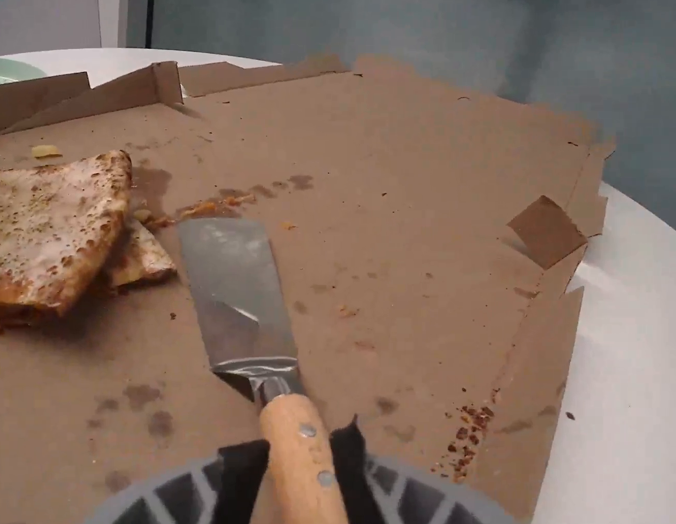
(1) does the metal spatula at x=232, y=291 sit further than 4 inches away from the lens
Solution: yes
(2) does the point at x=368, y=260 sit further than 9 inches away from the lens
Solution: yes
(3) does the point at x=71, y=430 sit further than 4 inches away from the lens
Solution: yes
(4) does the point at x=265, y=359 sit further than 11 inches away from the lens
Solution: no
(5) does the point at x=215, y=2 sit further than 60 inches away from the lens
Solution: no
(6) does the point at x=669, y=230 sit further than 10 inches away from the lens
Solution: yes
